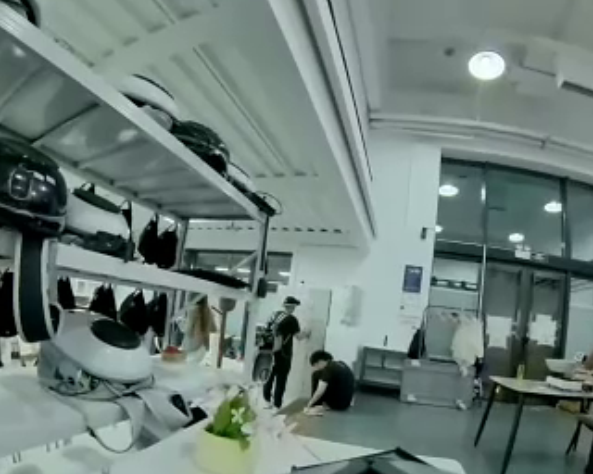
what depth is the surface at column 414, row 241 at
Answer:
Somewhere near 4.57m.
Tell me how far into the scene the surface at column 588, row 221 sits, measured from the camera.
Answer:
Estimated at 3.89m.
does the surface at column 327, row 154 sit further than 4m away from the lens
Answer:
No.
